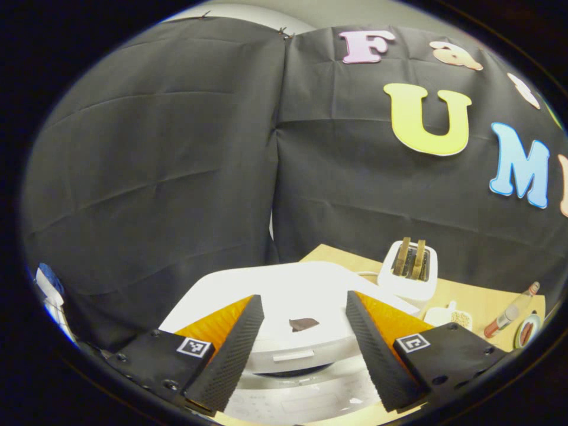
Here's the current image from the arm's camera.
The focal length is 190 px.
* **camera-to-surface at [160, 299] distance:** 53.7 cm.
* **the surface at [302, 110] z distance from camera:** 59.5 cm.
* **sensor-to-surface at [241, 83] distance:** 49.8 cm.
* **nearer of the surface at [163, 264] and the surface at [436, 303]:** The surface at [436, 303].
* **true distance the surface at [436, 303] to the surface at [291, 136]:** 80.6 cm.
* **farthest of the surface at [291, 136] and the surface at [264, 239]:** The surface at [264, 239].
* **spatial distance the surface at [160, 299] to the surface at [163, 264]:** 18.0 cm.
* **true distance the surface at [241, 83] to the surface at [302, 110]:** 25.1 cm.
